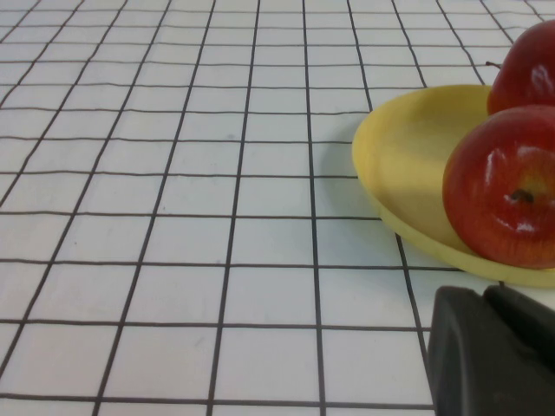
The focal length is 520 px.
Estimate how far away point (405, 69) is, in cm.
45.5
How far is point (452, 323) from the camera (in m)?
0.099
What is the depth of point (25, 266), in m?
0.293
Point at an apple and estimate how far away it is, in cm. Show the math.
Position in the image: (503, 195)
Edge pixels: (498, 113), (498, 262)
Apparent size = 262 - 113 = 149 px
Actual size ≈ 7.3 cm
Distance = focal length * actual size / apparent size = 520 * 7.3 / 149 = 25.5 cm
